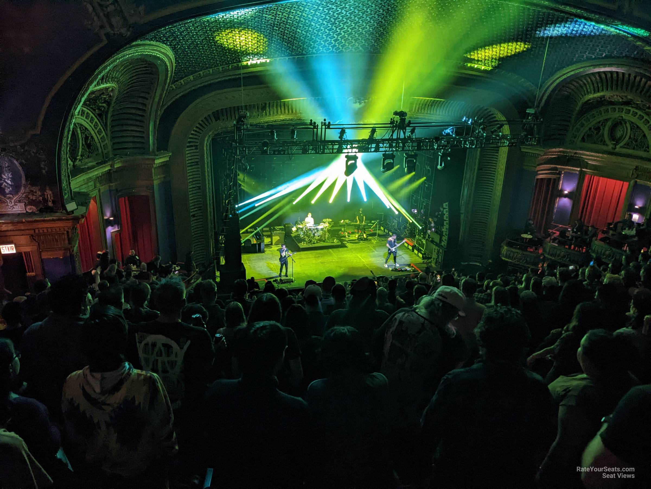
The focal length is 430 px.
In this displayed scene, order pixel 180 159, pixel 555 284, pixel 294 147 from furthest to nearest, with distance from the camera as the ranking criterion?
pixel 294 147, pixel 180 159, pixel 555 284

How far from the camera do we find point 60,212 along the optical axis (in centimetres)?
820

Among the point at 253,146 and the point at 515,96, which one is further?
the point at 515,96

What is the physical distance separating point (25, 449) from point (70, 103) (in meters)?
7.47

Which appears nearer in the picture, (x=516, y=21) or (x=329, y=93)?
(x=516, y=21)

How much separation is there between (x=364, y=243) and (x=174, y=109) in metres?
9.00

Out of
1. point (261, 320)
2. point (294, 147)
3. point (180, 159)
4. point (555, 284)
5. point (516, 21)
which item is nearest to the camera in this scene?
point (261, 320)

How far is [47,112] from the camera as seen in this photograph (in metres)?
7.70

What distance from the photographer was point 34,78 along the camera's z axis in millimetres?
7445

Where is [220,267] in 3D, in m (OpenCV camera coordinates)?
(-3.13, 0.67, 12.73)

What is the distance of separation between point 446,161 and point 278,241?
7.61 metres

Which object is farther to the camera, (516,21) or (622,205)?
(622,205)

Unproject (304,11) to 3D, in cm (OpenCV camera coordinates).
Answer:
(-46, -500, 920)

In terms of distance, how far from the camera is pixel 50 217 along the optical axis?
8.05 m

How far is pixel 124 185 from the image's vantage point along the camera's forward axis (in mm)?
11570

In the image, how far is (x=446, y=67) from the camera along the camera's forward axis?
12.4 meters

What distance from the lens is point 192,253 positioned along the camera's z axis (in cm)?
1334

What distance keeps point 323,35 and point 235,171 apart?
13.8ft

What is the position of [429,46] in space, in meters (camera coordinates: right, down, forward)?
(2.74, -5.21, 11.32)

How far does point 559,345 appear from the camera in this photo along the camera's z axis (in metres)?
3.16

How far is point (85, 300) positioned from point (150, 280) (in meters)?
4.18

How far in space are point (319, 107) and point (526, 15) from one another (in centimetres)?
625

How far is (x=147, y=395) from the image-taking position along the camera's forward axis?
2312 mm
